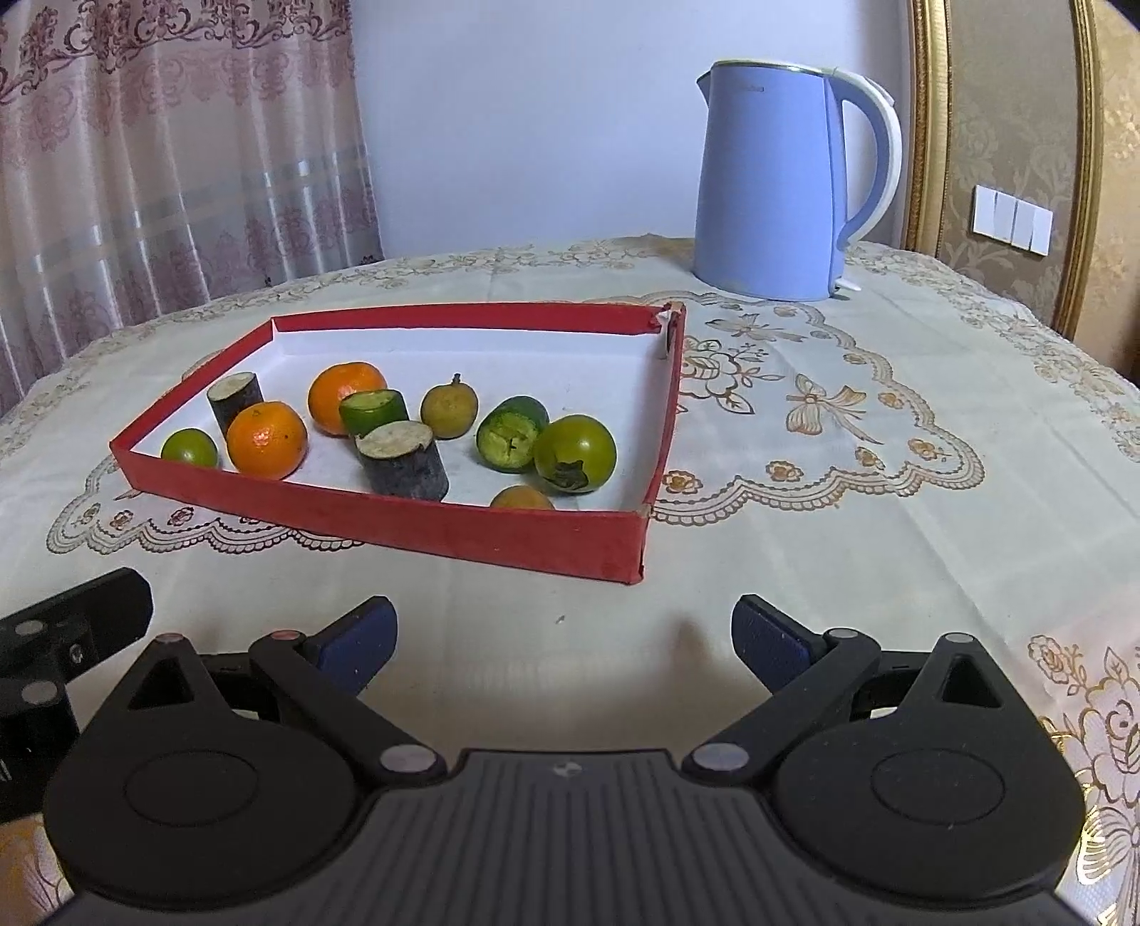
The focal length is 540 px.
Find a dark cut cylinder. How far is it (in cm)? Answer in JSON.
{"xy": [401, 461], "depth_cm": 21.2}
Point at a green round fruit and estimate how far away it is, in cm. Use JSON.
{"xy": [576, 451], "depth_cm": 21.5}
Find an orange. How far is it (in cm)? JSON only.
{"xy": [267, 439], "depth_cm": 23.4}
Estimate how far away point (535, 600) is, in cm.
19.0
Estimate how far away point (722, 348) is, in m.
0.350
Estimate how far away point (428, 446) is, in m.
0.220
